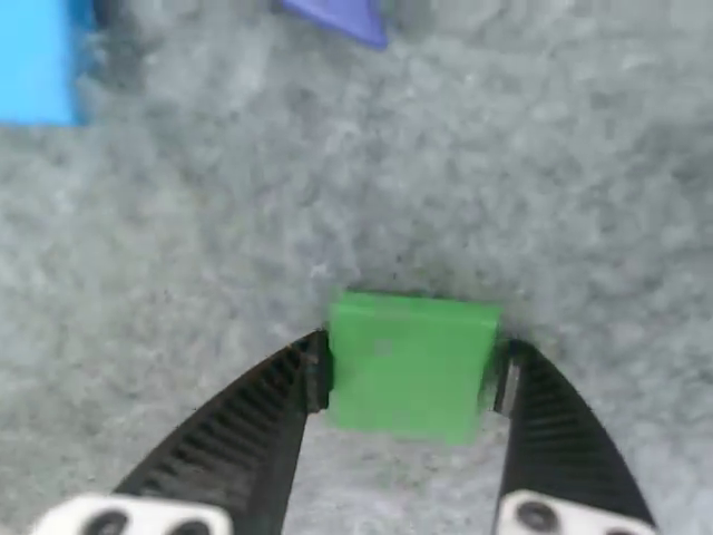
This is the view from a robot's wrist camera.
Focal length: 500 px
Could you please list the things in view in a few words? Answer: Green block, blue object, purple object, black gripper fingers
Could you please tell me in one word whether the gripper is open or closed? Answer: Closed
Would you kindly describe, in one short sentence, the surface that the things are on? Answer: They are on a mottled grey surface.
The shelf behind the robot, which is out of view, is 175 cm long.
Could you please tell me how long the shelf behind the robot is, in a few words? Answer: 175 cm
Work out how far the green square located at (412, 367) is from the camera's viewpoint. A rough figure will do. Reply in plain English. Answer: Maybe 0.12 m.
